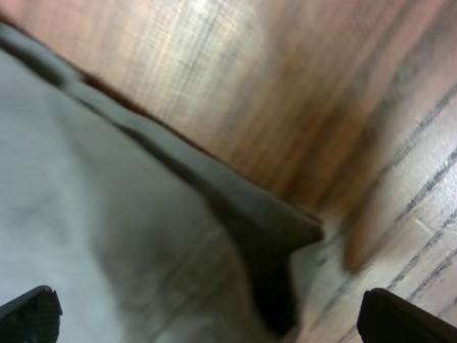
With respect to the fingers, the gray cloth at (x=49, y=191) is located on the left.
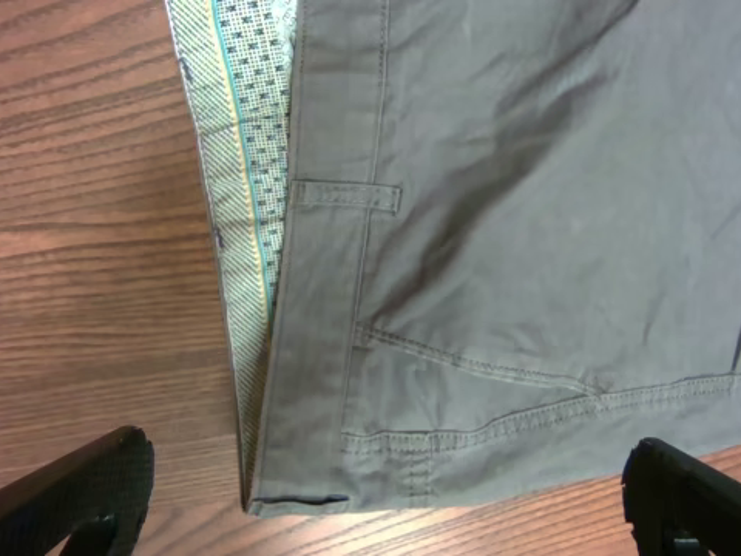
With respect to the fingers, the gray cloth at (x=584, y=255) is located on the right.
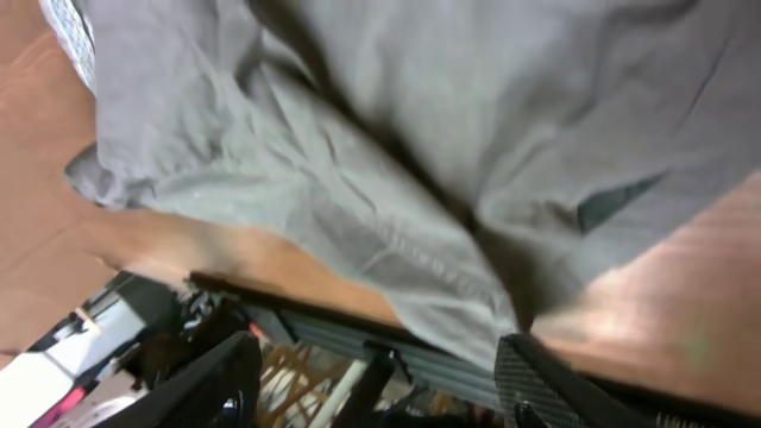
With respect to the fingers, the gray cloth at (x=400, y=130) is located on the right.
